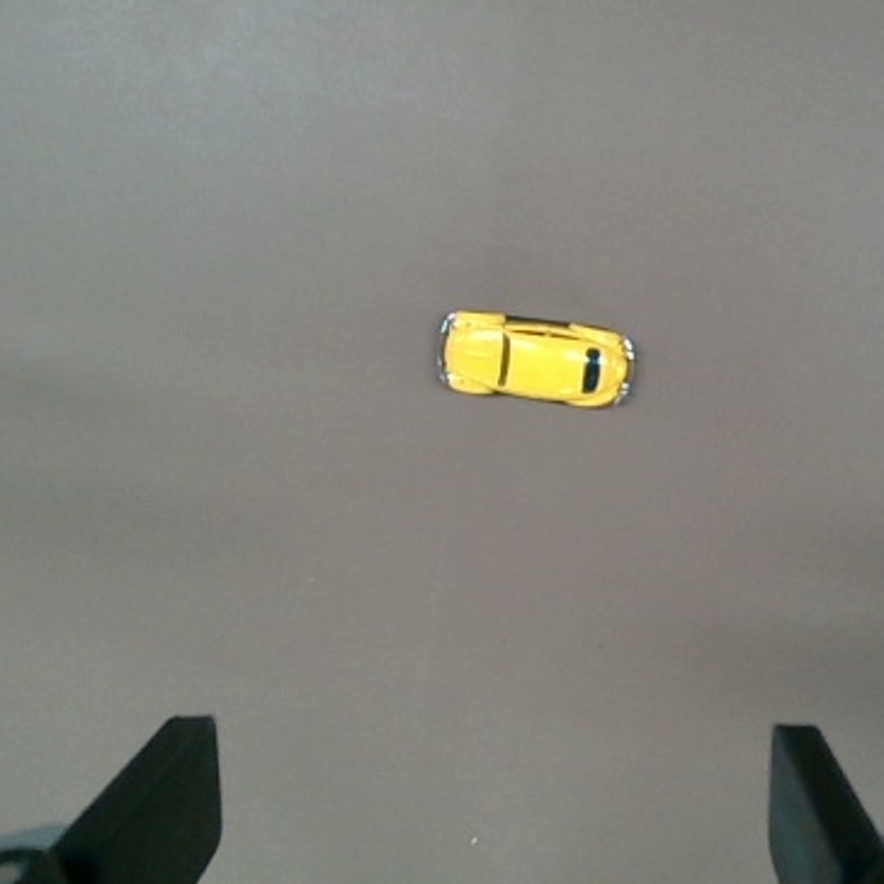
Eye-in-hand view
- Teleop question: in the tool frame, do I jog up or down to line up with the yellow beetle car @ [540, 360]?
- Up
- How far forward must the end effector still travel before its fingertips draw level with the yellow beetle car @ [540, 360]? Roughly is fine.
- Approx. 37 centimeters
